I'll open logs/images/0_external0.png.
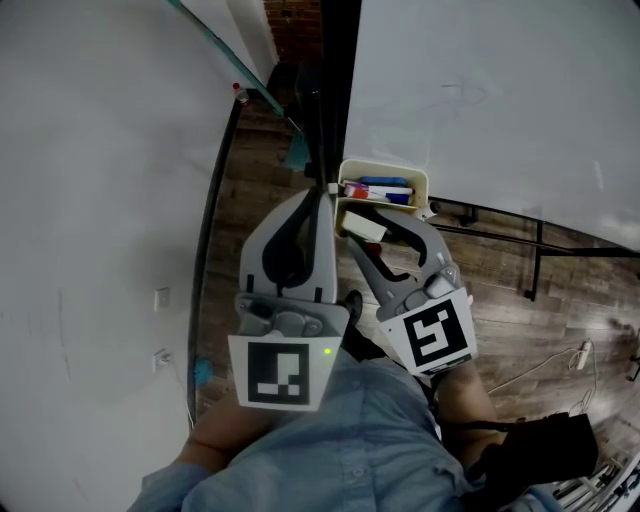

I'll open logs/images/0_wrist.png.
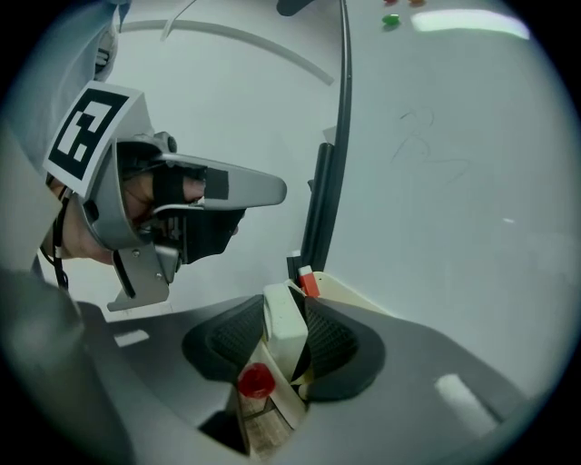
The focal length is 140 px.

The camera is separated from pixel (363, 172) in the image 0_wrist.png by 129 mm.
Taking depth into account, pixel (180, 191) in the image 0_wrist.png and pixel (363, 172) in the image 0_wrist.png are 165 mm apart.
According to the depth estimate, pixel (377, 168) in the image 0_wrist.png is 117 mm from the camera.
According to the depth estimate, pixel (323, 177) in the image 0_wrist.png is 163 mm from the camera.
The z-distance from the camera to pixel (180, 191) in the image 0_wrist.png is 76 mm.
